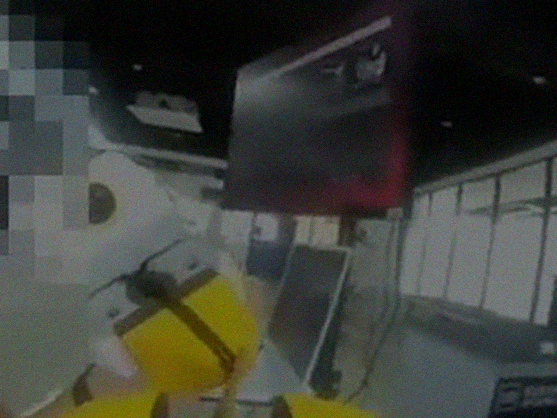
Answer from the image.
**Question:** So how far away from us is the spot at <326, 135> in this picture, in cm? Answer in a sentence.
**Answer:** The spot at <326, 135> lies at roughly 73.3 centimeters from the camera.

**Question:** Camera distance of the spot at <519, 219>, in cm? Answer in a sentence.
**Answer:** From the viewpoint of this photo, the spot at <519, 219> is 417.5 centimeters away.

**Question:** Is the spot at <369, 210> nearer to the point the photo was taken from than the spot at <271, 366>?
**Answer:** yes

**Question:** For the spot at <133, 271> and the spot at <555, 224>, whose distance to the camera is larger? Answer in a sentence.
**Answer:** Out of the spot at <133, 271> and the spot at <555, 224>, the one further from the camera is the spot at <555, 224>.

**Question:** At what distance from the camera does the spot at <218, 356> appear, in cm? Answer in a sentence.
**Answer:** The range from the camera to the spot at <218, 356> is 13.1 centimeters.

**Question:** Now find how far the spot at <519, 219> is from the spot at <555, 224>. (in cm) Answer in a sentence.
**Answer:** The spot at <555, 224> and the spot at <519, 219> sit about 50.9 centimeters from each other.

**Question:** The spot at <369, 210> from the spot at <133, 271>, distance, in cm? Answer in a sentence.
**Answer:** The distance separating the spot at <369, 210> and the spot at <133, 271> is roughly 45.1 centimeters.

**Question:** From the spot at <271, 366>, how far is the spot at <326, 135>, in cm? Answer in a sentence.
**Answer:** The spot at <271, 366> and the spot at <326, 135> sit about 41.8 centimeters from each other.

